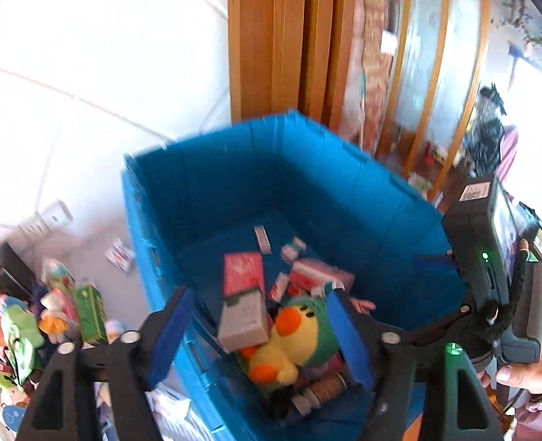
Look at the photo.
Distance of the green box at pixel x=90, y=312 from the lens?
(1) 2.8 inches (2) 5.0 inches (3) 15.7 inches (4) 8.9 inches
(3) 15.7 inches
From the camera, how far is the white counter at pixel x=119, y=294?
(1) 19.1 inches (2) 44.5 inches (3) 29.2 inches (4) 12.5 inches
(1) 19.1 inches
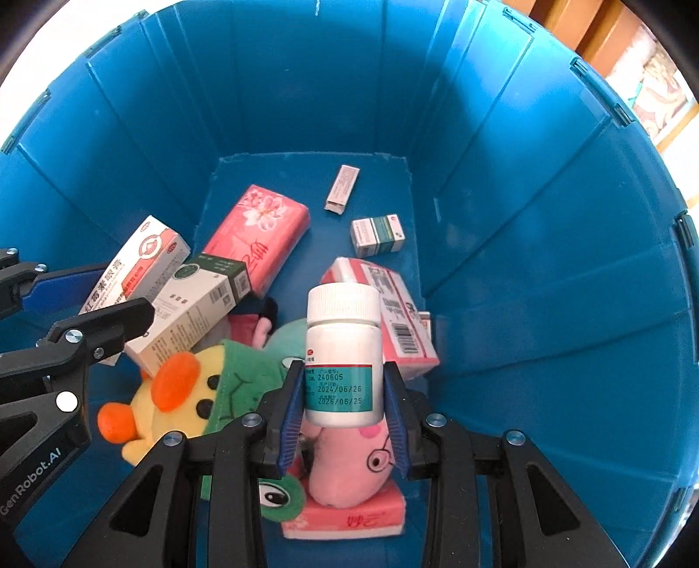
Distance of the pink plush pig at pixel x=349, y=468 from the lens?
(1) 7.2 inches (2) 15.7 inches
(1) 7.2 inches
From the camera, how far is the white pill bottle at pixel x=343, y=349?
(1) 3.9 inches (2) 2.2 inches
(1) 3.9 inches
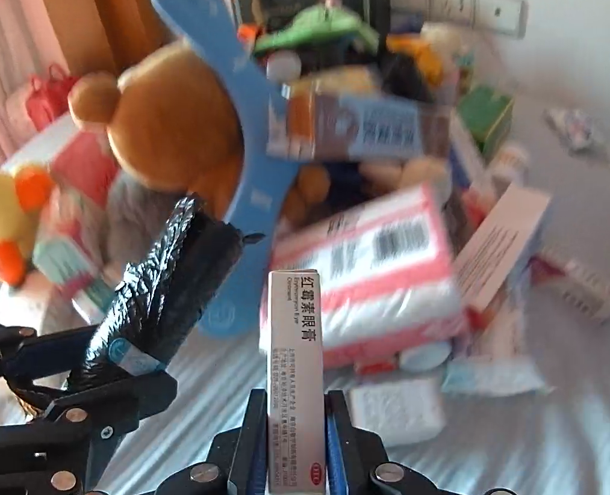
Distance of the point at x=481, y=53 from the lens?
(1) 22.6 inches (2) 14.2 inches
(1) 22.6 inches
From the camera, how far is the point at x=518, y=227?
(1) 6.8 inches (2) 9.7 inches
(2) 9.7 inches
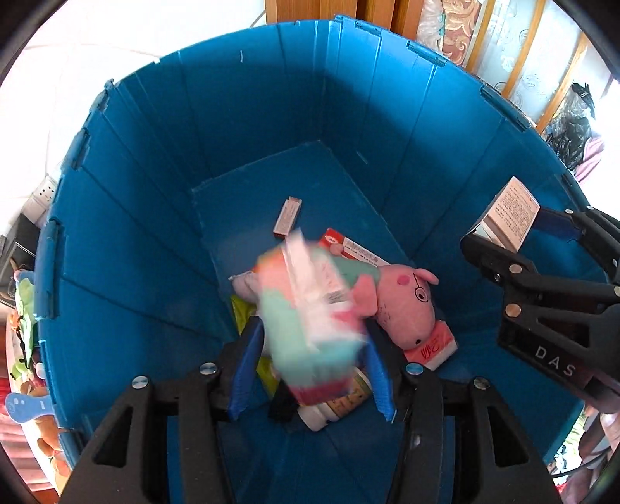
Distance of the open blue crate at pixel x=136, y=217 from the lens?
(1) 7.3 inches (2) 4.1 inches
(1) 7.3 inches
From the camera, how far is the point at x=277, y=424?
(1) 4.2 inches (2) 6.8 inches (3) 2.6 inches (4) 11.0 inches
(4) 11.0 inches
